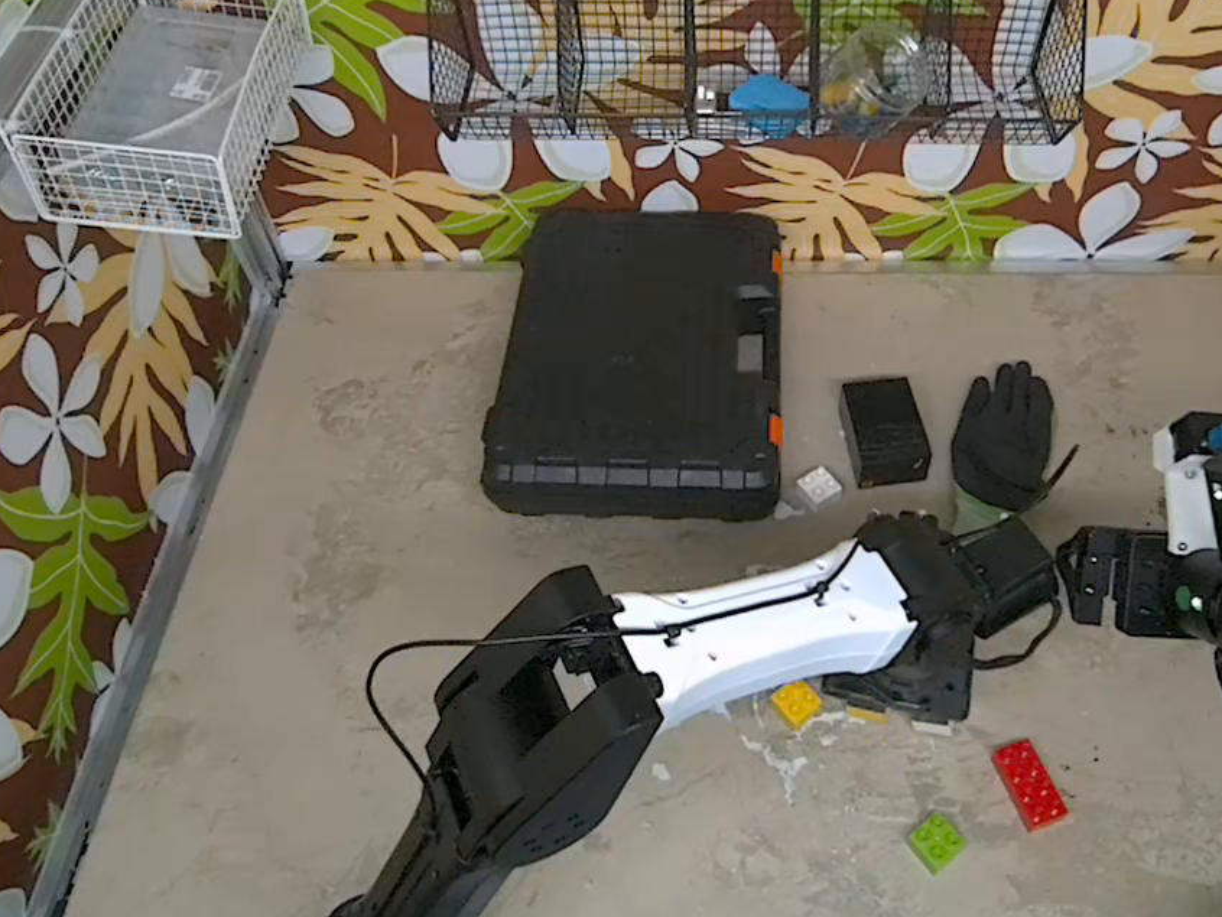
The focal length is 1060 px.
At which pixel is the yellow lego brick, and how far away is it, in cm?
(798, 703), 88.8 cm
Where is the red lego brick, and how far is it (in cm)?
(1036, 794), 84.5 cm
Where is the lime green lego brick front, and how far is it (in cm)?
(936, 845), 81.9 cm
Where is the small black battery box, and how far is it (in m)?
(891, 444), 1.018 m
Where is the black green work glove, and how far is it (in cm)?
(1001, 431), 107.1 cm
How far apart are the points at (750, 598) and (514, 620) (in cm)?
12.2
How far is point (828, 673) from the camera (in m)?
0.586
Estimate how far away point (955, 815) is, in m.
0.849
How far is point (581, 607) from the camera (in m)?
0.513
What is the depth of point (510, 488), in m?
0.969
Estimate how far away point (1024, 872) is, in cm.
82.4
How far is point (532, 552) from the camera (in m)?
0.999
